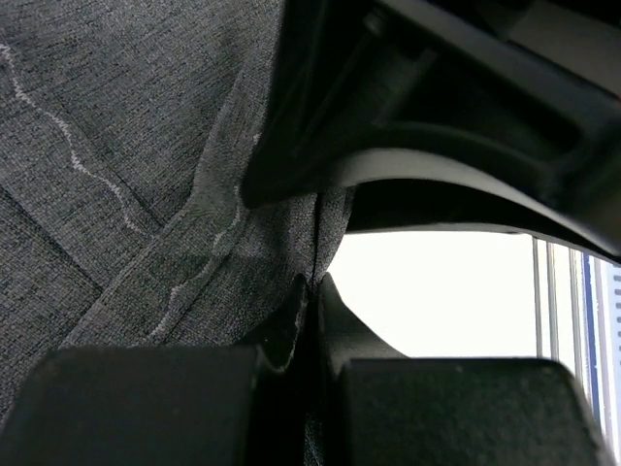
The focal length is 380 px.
Q1. Estimate the camera's range to the spot at pixel <527, 263>.
A1. around 0.247 m

Q2. Estimate the camera's range to the spot at pixel <264, 285>.
A2. around 0.146 m

Q3. Estimate the camera's range to the spot at pixel <337, 313>.
A3. around 0.106 m

Q4. Estimate the camera's range to the spot at pixel <80, 110>.
A4. around 0.124 m

Q5. Estimate the camera's range to the spot at pixel <375, 248>.
A5. around 0.184 m

Q6. Estimate the camera's range to the spot at pixel <194, 240>.
A6. around 0.136 m

Q7. How far is the spot at pixel <264, 285> away from the spot at pixel <375, 248>?
A7. around 0.063 m

